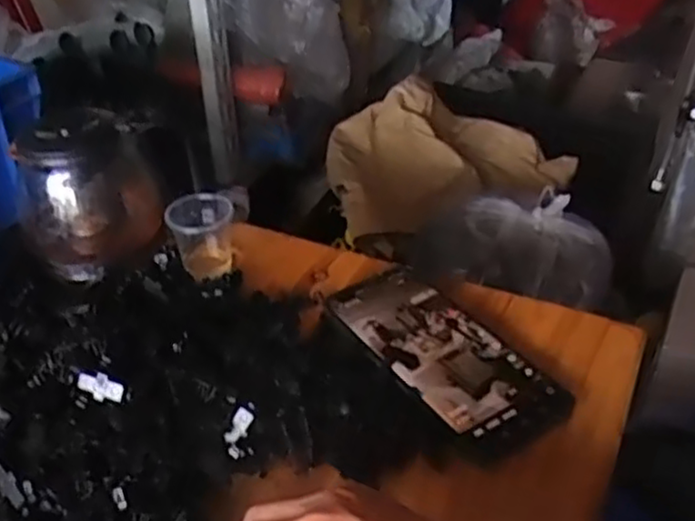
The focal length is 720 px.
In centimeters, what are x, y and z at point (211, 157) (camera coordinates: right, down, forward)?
(-23.9, -18.0, 125.5)

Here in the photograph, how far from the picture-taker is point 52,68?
1.004 metres

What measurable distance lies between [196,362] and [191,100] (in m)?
0.879

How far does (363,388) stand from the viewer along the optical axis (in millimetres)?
427

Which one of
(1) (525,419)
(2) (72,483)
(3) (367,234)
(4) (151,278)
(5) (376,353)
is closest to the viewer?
(2) (72,483)

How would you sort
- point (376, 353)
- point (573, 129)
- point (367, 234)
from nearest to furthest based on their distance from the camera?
point (376, 353) < point (367, 234) < point (573, 129)

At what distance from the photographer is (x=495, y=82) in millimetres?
2248

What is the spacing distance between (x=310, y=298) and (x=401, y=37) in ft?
4.933

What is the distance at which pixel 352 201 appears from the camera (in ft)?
3.199

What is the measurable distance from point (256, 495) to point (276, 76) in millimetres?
985

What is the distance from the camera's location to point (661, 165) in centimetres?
113.5

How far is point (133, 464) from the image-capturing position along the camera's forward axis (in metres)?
0.365

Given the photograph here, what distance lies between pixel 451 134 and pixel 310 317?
87.5 cm

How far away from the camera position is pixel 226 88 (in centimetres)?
120.9

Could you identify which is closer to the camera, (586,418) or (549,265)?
(586,418)

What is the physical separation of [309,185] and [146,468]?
1019mm

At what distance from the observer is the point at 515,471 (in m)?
0.396

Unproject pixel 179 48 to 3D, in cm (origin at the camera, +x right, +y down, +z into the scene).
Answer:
(-29.2, -36.8, 124.9)

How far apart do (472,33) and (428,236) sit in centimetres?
152.2

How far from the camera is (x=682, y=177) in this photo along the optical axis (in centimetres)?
88.2

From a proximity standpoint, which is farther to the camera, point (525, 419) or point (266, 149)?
point (266, 149)

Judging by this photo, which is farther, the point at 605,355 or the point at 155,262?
the point at 155,262

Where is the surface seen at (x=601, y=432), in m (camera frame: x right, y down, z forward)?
(0.145, 0.099, 0.418)
